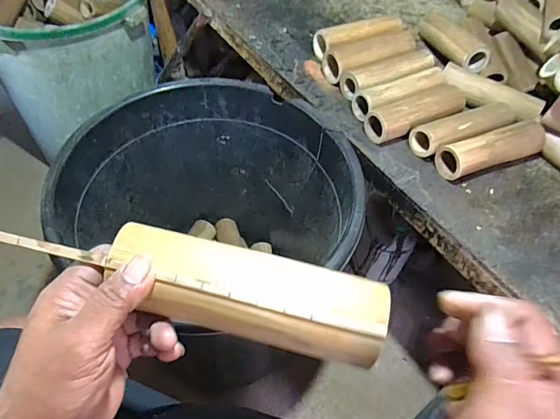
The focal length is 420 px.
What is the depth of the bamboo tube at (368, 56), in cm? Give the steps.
Opposite edges: (322, 72), (412, 31)
True size ≈ 18.9 cm
Size in the image = √((412 - 322)² + (72 - 31)²) = 99 px
Distance from the camera = focal length · true size / size in the image = 420 · 18.9 / 99 = 80.2 cm
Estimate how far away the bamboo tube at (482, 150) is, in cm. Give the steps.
Opposite edges: (435, 168), (545, 131)
True size ≈ 18.7 cm
Size in the image = √((545 - 435)² + (168 - 131)²) = 116 px
Distance from the camera = focal length · true size / size in the image = 420 · 18.7 / 116 = 67.7 cm
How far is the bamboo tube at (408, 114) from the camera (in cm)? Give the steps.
Opposite edges: (365, 133), (463, 93)
True size ≈ 18.1 cm
Size in the image = √((463 - 365)² + (133 - 93)²) = 106 px
Distance from the camera = focal length · true size / size in the image = 420 · 18.1 / 106 = 71.7 cm
